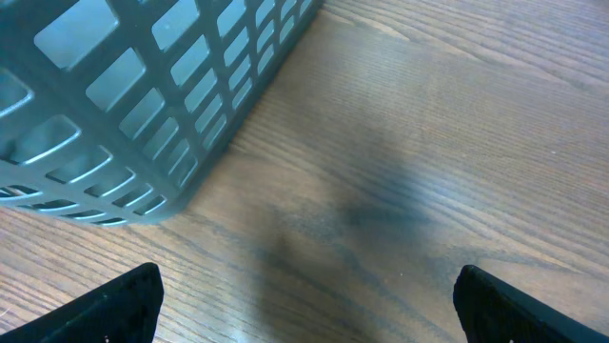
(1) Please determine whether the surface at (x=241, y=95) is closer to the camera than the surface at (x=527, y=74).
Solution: yep
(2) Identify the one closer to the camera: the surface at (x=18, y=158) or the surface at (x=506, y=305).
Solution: the surface at (x=506, y=305)
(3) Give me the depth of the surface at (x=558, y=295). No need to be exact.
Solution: 0.21 m
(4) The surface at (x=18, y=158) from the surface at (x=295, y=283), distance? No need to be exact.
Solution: 0.16 m
